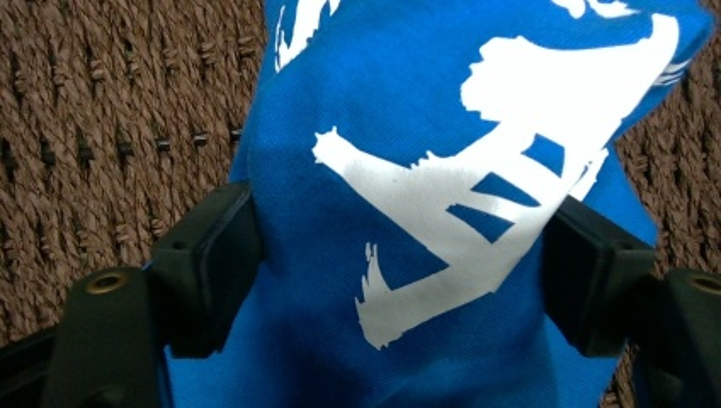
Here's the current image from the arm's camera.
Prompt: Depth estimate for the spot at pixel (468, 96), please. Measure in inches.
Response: That's 2.5 inches.

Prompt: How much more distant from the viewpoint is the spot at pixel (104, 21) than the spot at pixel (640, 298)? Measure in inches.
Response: The spot at pixel (104, 21) is farther by 1.9 inches.

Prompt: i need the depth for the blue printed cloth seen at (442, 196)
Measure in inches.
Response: Its depth is about 2.6 inches.

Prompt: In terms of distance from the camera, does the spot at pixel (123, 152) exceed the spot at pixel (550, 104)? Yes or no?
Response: Yes

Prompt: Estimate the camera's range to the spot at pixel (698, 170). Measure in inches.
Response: Looks like 4.6 inches.

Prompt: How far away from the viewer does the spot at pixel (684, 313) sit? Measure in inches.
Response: I'd say 2.2 inches.

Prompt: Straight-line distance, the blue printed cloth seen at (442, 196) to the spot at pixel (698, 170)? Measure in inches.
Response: ~4.1 inches

